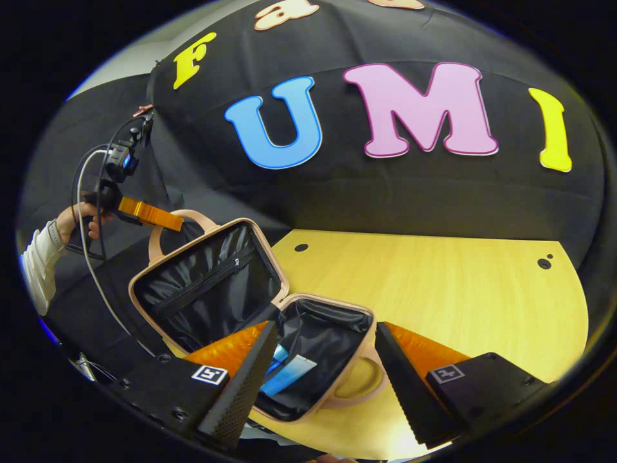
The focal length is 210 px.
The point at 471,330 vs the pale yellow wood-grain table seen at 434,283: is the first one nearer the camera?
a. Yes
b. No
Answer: a. Yes
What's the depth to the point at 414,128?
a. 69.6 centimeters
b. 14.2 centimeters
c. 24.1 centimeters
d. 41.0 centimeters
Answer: d. 41.0 centimeters
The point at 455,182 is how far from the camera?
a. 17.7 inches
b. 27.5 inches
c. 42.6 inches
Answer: a. 17.7 inches
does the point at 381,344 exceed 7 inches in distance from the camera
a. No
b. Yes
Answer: a. No
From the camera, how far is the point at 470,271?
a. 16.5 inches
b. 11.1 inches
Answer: a. 16.5 inches
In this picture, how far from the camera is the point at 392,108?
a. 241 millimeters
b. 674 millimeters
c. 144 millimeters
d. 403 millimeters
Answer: d. 403 millimeters
